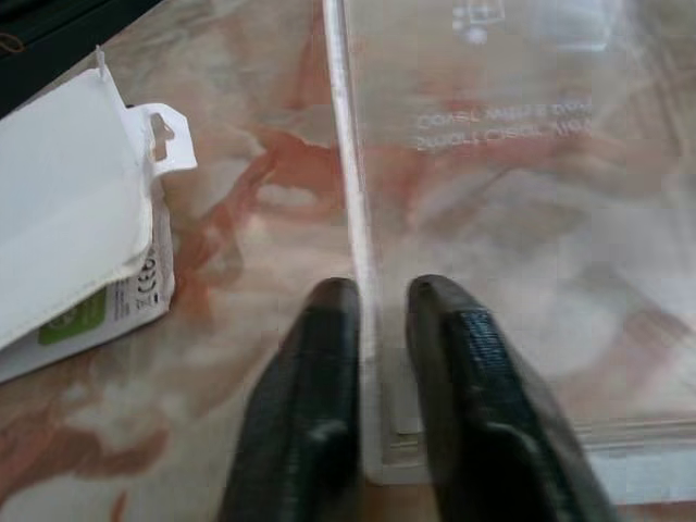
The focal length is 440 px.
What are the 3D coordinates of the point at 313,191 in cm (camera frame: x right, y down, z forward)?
(-1.4, -2.4, 16.0)

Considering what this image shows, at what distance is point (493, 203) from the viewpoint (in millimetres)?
134

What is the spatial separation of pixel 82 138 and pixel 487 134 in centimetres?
15.2

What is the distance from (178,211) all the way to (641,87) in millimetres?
171

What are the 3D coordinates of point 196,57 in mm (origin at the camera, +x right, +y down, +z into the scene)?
(-94, -122, 268)

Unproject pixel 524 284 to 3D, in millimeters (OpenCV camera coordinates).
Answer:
(47, 8, 119)

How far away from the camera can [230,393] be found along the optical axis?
0.119 m

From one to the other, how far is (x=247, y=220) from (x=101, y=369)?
0.067 metres

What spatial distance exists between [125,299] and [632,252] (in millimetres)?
151

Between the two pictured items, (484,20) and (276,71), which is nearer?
(484,20)

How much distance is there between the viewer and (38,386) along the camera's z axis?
5.06 inches

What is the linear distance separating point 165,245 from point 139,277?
0.016 metres

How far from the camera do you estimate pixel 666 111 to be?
0.473 feet

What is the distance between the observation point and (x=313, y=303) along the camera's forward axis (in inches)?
3.45

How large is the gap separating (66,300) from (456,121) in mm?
136

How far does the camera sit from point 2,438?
120 mm

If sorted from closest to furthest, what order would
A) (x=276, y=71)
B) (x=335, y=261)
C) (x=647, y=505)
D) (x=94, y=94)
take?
(x=647, y=505), (x=335, y=261), (x=94, y=94), (x=276, y=71)

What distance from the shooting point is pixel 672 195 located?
5.02 inches

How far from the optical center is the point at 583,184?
5.27 inches

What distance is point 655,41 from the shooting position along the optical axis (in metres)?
0.154

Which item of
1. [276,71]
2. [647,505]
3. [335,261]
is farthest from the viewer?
[276,71]

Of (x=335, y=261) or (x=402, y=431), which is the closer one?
(x=402, y=431)
